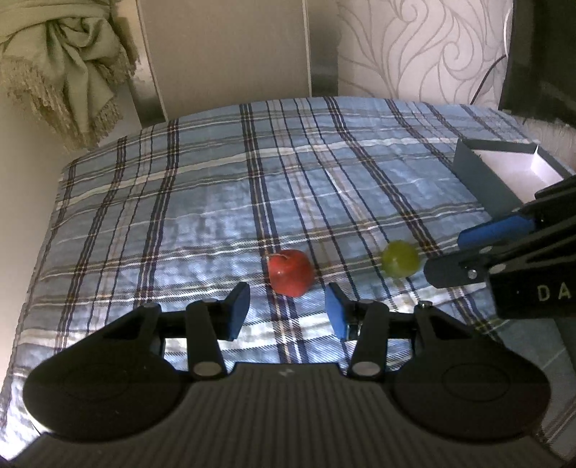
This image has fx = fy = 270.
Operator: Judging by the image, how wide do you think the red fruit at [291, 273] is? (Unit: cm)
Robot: roughly 3 cm
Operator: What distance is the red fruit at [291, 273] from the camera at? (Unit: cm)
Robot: Its depth is about 17 cm.
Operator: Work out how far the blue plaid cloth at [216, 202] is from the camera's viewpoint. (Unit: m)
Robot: Estimated at 0.26 m.
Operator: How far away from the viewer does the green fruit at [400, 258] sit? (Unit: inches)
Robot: The camera is 7 in from the green fruit at [400, 258].
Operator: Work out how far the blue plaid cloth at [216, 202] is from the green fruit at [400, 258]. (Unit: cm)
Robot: Looks like 18 cm.
